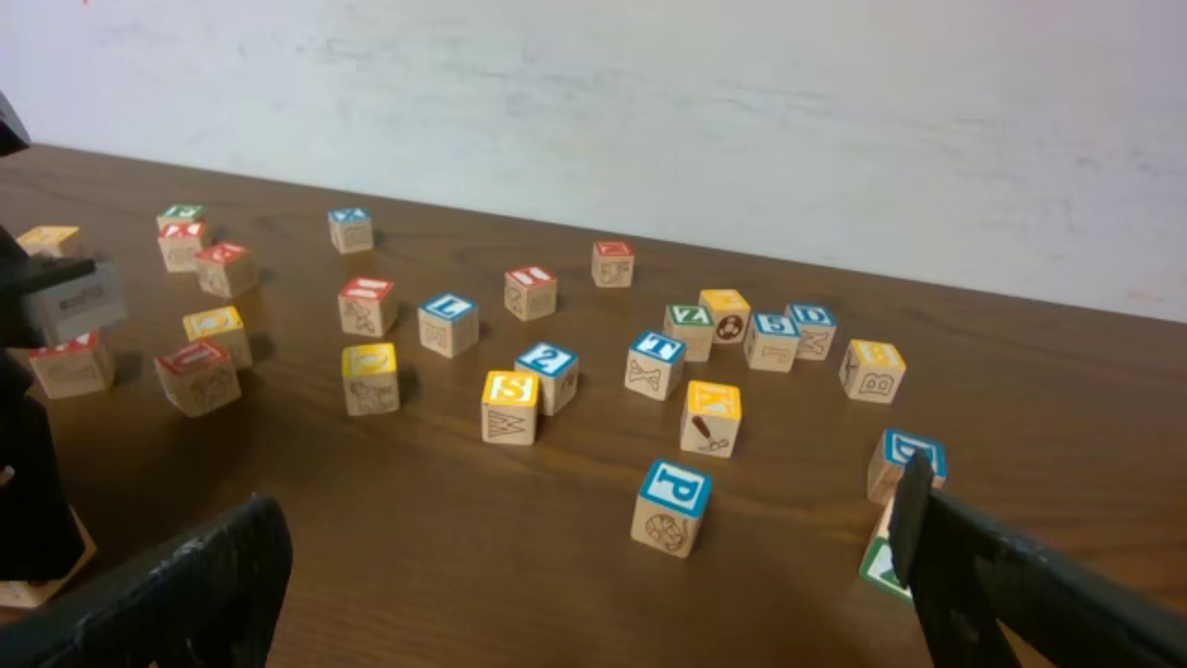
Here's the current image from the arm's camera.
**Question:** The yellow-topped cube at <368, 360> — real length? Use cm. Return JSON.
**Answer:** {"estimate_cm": 4.1}

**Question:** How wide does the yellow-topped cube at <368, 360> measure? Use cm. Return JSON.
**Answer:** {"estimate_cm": 2.9}

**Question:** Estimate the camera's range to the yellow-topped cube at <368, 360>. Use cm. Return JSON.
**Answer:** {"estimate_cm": 35.4}

